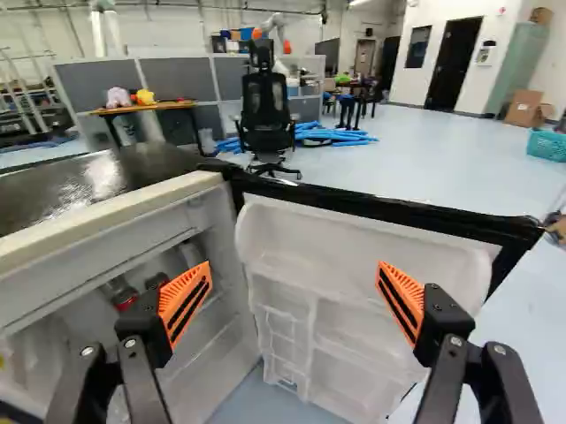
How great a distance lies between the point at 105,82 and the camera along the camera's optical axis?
88.78 inches

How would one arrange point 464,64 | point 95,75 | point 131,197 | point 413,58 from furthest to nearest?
point 413,58, point 464,64, point 95,75, point 131,197

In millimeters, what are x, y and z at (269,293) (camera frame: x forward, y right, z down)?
(471, -51, 162)

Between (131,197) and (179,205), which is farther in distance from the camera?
(179,205)

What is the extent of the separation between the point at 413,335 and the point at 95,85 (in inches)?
135.21

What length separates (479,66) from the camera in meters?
4.684

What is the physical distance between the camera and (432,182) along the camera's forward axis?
214.8 cm

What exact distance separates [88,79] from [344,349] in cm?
339.1

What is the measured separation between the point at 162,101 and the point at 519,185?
410.1 cm

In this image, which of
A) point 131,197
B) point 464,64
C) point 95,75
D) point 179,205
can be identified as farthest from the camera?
point 464,64

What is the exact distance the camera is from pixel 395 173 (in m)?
2.335

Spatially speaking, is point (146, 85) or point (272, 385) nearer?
point (272, 385)

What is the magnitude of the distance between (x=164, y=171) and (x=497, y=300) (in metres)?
1.514

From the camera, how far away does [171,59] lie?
2401 mm

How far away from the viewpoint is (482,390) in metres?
0.098

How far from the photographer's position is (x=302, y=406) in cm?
68.5

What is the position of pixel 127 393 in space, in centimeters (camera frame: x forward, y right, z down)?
(8.3, -6.7, 7.1)

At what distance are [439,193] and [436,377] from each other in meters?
2.311

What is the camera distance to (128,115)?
8.410ft

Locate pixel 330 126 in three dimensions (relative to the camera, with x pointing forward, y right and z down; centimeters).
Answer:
(422.3, 77.1, -190.5)

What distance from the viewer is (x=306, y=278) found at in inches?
15.50

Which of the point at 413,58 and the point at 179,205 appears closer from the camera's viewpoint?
the point at 179,205

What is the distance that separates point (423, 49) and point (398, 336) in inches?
314.22
